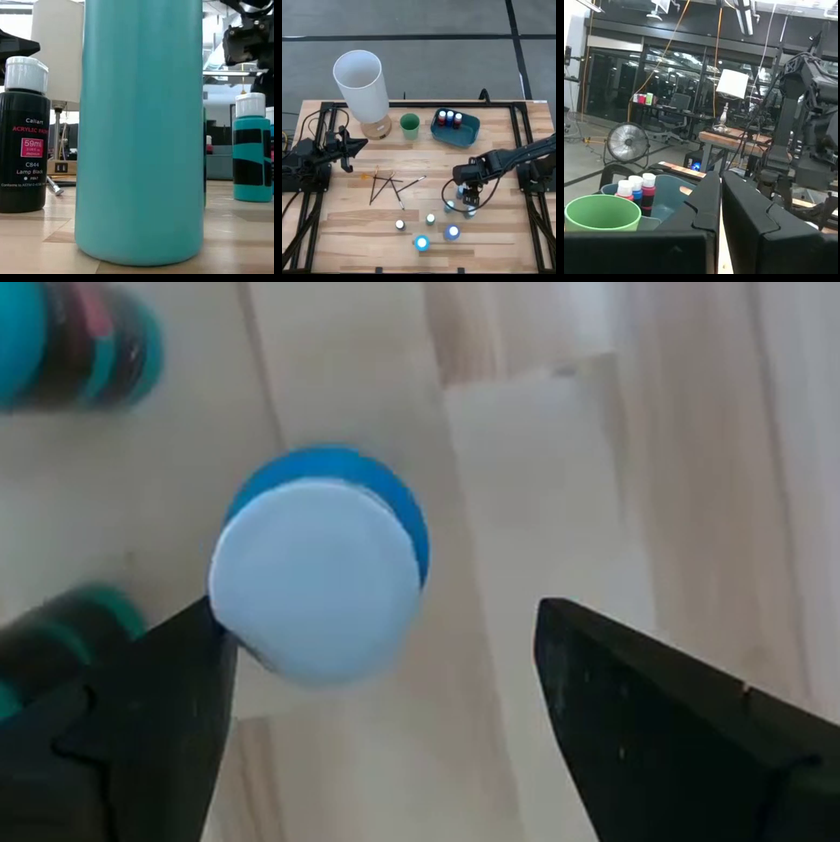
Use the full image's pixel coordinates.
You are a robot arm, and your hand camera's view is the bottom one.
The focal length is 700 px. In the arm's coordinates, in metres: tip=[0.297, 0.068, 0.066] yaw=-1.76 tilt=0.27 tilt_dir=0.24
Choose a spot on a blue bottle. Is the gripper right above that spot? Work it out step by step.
Blue bottle: at (322, 575)
Where the gripper would land: (392, 623)
Error right in the picture ≈ -0.008 m
Error up in the picture ≈ 0.012 m
Picture right, in the arm's axes = (cos(yaw), sin(yaw)) = (cos(-1.76), sin(-1.76)) = (-0.188, -0.982)
Picture up, in the arm's axes = (-sin(yaw), cos(yaw)) = (0.982, -0.188)
Move = error right × picture right + error up × picture up = -0.008 × (-0.188, -0.982) + 0.012 × (0.982, -0.188) = (0.013, 0.006) m
Goal = tip + move = (0.297, 0.068) + (0.013, 0.006) = (0.310, 0.074) m
Distance to move = √(0.013² + 0.006²) = 0.014 m
Lined up (within 0.02 m)? 0.014 < 0.02, so yes
